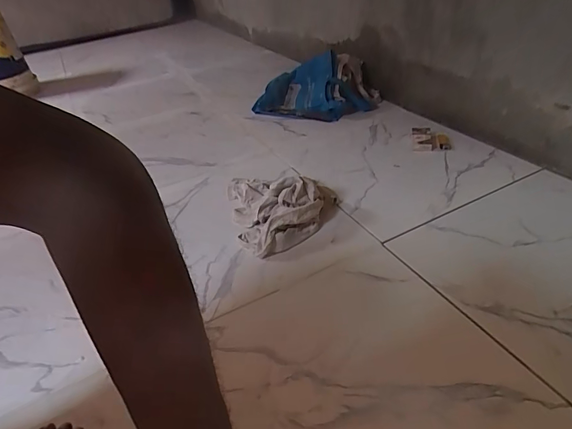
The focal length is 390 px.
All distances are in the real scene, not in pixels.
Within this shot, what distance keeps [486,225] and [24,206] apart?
0.820 meters

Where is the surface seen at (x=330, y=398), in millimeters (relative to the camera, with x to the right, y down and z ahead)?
(62, 260, 551)

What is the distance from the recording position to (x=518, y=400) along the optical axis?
52.9 centimetres

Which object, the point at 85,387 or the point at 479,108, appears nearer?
the point at 85,387

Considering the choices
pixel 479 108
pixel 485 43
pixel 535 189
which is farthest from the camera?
pixel 479 108

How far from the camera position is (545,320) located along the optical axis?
2.040ft

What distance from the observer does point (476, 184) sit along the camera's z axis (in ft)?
3.101

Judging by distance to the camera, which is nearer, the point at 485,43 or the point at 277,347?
the point at 277,347

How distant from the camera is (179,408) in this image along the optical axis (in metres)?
0.248

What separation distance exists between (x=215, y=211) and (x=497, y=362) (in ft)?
2.154

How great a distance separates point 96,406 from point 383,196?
0.717 m

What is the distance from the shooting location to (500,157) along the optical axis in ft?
3.422

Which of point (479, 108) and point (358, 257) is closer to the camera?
point (358, 257)

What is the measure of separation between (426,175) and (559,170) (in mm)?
311

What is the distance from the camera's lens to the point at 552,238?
78.4 centimetres

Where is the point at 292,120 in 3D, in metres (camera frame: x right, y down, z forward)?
(0.022, -0.327, 1.359)

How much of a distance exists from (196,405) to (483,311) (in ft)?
1.831

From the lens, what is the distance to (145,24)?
7.274 ft

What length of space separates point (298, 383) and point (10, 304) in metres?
0.563

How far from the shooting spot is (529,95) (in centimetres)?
96.6

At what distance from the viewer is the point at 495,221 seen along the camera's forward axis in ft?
2.708

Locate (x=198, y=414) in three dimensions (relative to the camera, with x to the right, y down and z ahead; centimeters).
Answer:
(-5.6, 12.7, 25.0)

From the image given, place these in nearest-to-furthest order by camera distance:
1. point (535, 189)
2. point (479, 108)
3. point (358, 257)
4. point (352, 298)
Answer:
1. point (352, 298)
2. point (358, 257)
3. point (535, 189)
4. point (479, 108)
